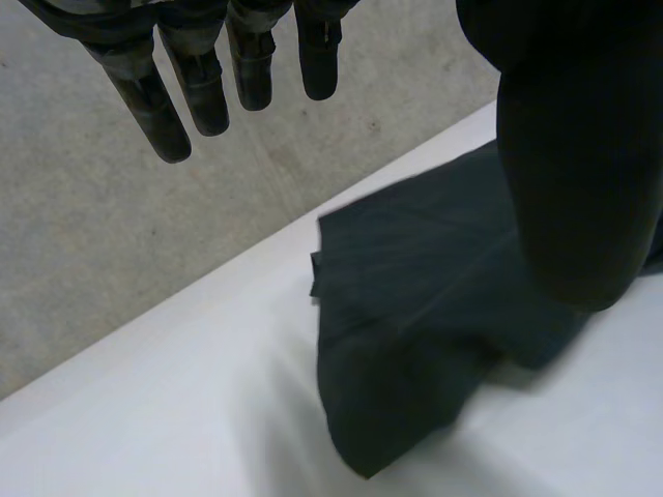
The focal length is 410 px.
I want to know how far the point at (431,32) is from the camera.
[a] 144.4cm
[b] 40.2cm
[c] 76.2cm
[c] 76.2cm

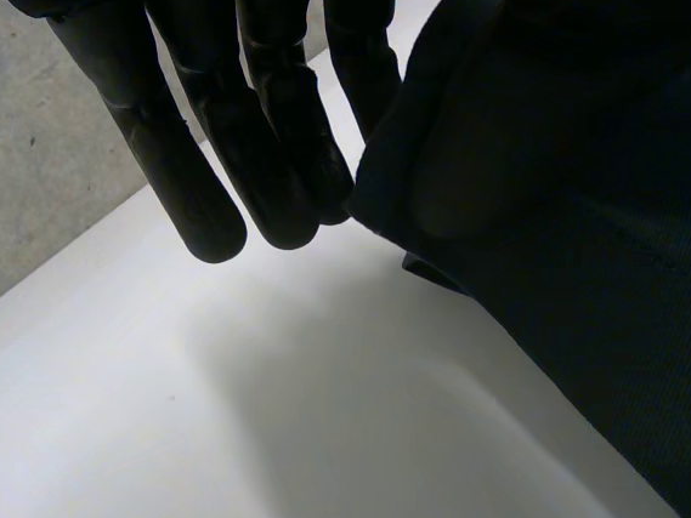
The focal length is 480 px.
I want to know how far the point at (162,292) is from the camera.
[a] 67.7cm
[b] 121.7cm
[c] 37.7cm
[c] 37.7cm

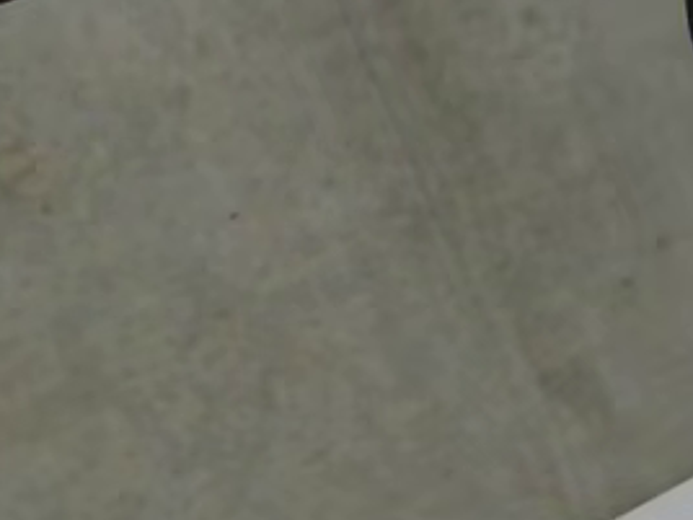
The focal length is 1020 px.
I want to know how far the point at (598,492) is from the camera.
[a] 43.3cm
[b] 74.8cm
[b] 74.8cm

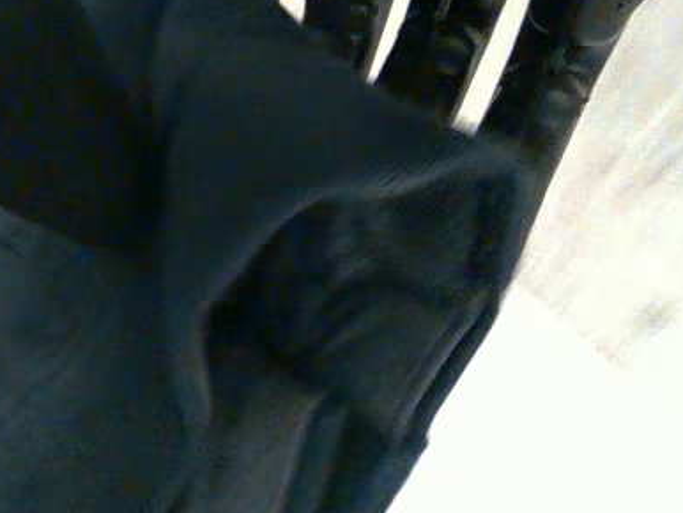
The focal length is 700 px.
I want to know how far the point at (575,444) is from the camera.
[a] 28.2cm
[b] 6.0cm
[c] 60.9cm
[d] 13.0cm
[c] 60.9cm

